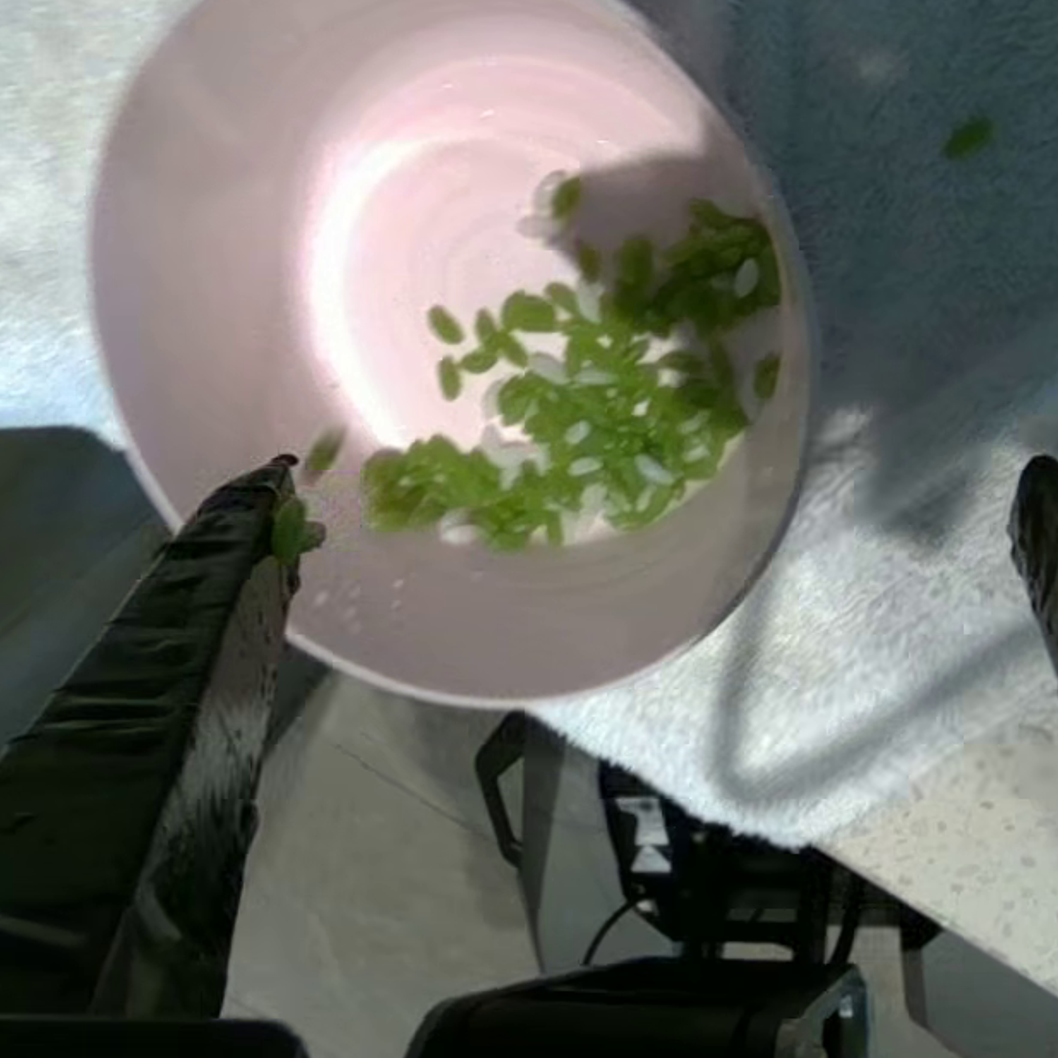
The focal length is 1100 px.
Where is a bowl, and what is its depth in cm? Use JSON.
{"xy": [400, 69], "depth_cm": 18.7}
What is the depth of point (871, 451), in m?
0.199
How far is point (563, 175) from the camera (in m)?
0.189
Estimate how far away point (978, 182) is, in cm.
17.4
